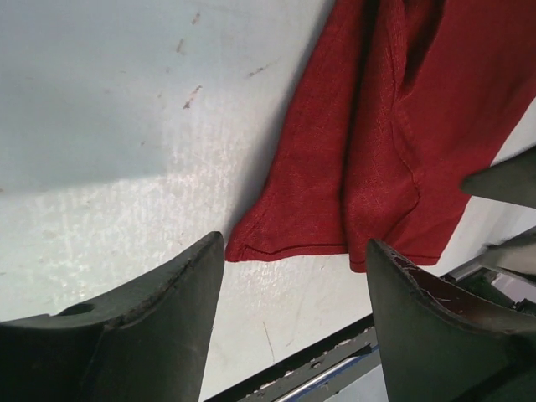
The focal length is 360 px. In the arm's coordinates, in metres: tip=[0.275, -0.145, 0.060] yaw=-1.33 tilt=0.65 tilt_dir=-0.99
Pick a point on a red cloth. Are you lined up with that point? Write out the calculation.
Red cloth: pixel (428, 71)
Spot straight below the gripper: (233, 184)
Offset right in the image ≈ 0.136 m
Offset up in the image ≈ 0.031 m
Image right, in the arm's axes = (cos(yaw), sin(yaw)) = (cos(-1.33), sin(-1.33)) = (0.238, -0.971)
Image up, in the arm's axes = (-sin(yaw), cos(yaw)) = (0.971, 0.238)
Move = offset right × image right + offset up × image up = 0.136 × (0.238, -0.971) + 0.031 × (0.971, 0.238) = (0.062, -0.125) m
New position = tip + move = (0.275, -0.145) + (0.062, -0.125) = (0.337, -0.270) m
Distance to move = √(0.062² + (-0.125)²) = 0.140 m
Lined up (within 0.02 m)? 0.140 ≥ 0.02, so no
